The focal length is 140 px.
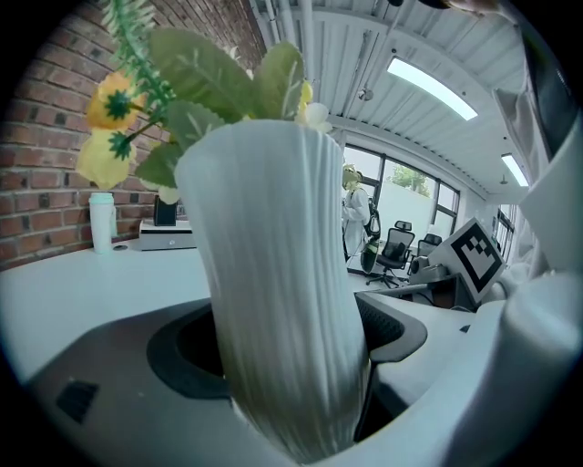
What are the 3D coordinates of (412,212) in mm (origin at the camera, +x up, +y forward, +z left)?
(441, 2568, -2738)

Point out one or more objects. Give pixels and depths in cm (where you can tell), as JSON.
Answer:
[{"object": "vase", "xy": [283, 302], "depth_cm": 5.1}, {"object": "flowers", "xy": [181, 82]}]

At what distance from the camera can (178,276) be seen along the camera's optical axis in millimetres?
310

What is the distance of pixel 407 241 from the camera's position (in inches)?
83.14

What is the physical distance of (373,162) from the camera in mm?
2546

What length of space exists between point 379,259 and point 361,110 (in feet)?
8.841

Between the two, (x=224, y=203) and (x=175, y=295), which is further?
(x=175, y=295)

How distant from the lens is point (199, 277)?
339 mm

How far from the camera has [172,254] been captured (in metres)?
0.399

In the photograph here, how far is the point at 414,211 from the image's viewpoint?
2.556 m

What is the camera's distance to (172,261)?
0.364m

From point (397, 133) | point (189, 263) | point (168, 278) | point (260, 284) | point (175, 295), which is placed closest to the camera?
point (260, 284)

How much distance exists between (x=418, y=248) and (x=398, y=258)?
0.445 m

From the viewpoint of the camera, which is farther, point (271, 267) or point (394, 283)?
point (394, 283)

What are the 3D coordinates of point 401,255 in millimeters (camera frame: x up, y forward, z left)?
(-438, 2142, -2000)

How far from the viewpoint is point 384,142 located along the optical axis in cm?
218.3

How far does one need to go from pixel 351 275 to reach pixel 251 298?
2.830 metres

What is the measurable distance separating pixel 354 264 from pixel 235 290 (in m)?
2.893
